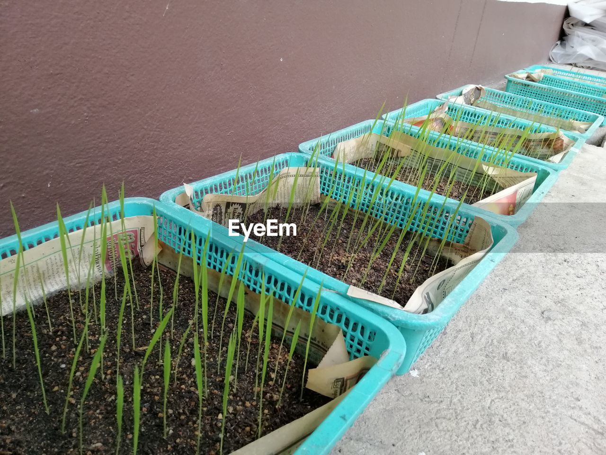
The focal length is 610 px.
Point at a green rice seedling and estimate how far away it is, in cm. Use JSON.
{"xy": [15, 286], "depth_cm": 41.4}
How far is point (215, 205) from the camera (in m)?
0.578
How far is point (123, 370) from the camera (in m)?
0.440
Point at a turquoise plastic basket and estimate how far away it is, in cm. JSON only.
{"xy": [380, 208], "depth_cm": 64.3}
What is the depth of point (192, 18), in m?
0.558
